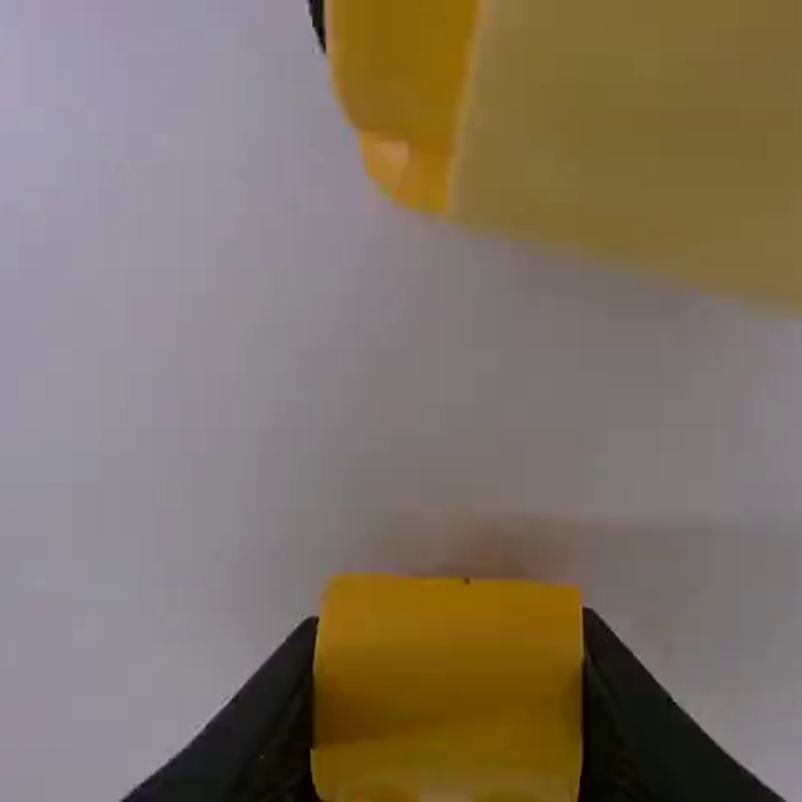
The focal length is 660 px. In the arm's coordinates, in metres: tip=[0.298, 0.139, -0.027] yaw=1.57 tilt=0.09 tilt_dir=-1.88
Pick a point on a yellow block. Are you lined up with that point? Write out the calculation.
Yellow block: pixel (451, 680)
Where the gripper would land: (452, 648)
Error right in the image ≈ 0.001 m
Error up in the image ≈ 0.010 m, after correcting for the viewing angle (in raw pixels, the point is below the landing spot)
Image right, in the arm's axes = (cos(yaw), sin(yaw)) = (cos(1.57), sin(1.57)) = (0.001, 1.000)
Image up, in the arm's axes = (-sin(yaw), cos(yaw)) = (-1.000, 0.001)
Move = error right × image right + error up × image up = 0.001 × (0.001, 1.000) + 0.010 × (-1.000, 0.001) = (-0.010, 0.001) m
New position = tip + move = (0.298, 0.139) + (-0.010, 0.001) = (0.288, 0.140) m
Distance to move = √((-0.010)² + 0.001²) = 0.010 m
Lined up (within 0.02 m)? 0.010 < 0.02, so yes
